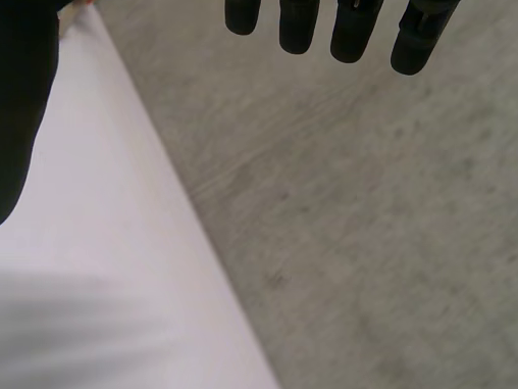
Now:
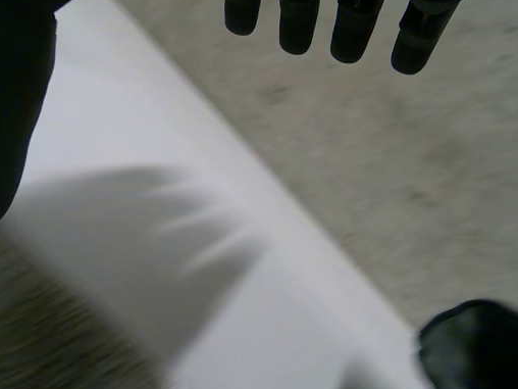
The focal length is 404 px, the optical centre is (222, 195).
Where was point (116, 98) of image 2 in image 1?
[157, 285]
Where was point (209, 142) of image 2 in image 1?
[212, 315]
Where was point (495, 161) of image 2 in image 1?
out of view
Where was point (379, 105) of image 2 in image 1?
[350, 316]
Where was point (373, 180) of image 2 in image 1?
[334, 374]
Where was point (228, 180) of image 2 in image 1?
[217, 353]
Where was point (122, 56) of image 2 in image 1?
[169, 238]
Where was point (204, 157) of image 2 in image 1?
[204, 332]
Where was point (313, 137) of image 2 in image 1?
[296, 324]
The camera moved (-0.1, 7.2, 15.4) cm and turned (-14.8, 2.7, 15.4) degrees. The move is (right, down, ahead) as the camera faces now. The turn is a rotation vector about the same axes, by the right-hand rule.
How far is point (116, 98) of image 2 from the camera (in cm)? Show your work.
In image 1: (157, 285)
Lens distortion: small
Corrected for the turn = (157, 285) rotated by (14.8, -2.7, -15.4) degrees = (152, 197)
Shift in y = 197 - 98 = 99 px
Pixels from centre = 197 - 195 = 2 px
Depth = (focal length × move down - pixels from centre × move ahead) / shift = (404 × 7.2 - 2 × 15.4) / 99 = (2908.8 - 30.8) / 99 = 2878 / 99 = 29.1 cm
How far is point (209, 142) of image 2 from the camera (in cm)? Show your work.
In image 1: (212, 315)
Lens distortion: small
Corrected for the turn = (212, 315) rotated by (14.8, -2.7, -15.4) degrees = (211, 209)
Shift in y = 209 - 142 = 67 px
Pixels from centre = 209 - 195 = 14 px
Depth = (focal length × move down - pixels from centre × move ahead) / shift = (404 × 7.2 - 14 × 15.4) / 67 = (2908.8 - 215.6) / 67 = 2693.2 / 67 = 40.2 cm
